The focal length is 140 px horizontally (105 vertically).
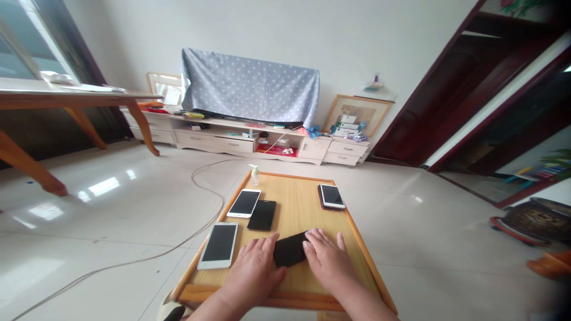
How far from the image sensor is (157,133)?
5.999 feet

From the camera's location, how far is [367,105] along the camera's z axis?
1.77m

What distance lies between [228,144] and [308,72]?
1.31 meters

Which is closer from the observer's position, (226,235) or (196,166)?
(226,235)

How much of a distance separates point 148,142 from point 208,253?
1.92 m

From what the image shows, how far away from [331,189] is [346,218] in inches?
6.06

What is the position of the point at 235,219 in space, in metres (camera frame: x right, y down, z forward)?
(-0.158, 0.223, 0.437)

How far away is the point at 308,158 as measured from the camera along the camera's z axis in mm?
1837

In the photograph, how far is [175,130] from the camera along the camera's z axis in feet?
5.84

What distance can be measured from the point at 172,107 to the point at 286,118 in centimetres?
143.7

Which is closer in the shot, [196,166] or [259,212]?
[259,212]

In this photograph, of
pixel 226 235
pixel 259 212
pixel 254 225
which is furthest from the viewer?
pixel 259 212

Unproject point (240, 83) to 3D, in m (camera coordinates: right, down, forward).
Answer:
(-0.470, -1.097, 1.449)

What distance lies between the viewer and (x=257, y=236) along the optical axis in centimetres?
39.1

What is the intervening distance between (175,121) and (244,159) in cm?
100.8

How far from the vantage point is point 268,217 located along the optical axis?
44.9 centimetres

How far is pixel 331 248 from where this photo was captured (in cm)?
32.3

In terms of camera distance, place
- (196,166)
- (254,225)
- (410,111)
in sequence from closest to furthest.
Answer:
(254,225) → (196,166) → (410,111)

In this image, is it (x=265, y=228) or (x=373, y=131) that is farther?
(x=373, y=131)

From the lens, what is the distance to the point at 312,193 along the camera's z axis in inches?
24.33

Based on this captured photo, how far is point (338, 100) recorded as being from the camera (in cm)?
172.6

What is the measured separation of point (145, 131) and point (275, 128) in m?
1.33

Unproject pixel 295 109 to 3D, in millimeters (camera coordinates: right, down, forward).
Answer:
(100, -819, 1579)
